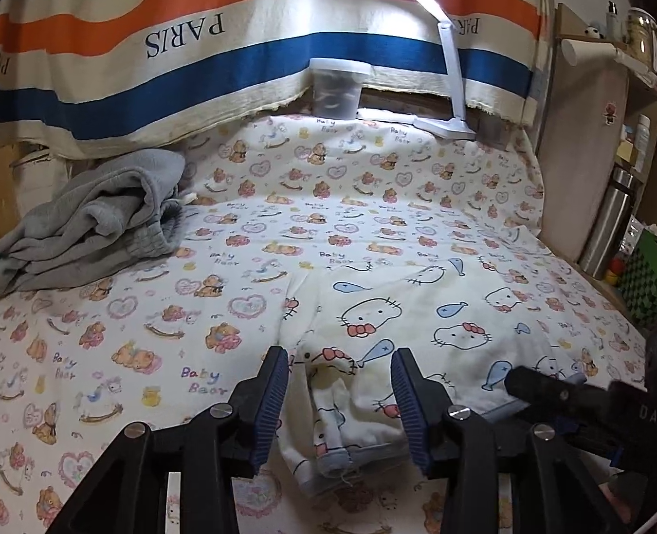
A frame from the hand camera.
**Given 1000 millimeters, is the surface at 237,131 nearer the camera than that? True or false?**
true

**Distance of the surface at 306,403 from the lens?**
171 millimeters

**Which of the surface at 93,227 and the surface at 299,344 is the camera farther from?**
the surface at 93,227

**Which is closer: the surface at 532,256, the surface at 585,357?**
the surface at 585,357

**Measure how far the surface at 532,256 and the surface at 93,227 are from each other.**
660 millimeters

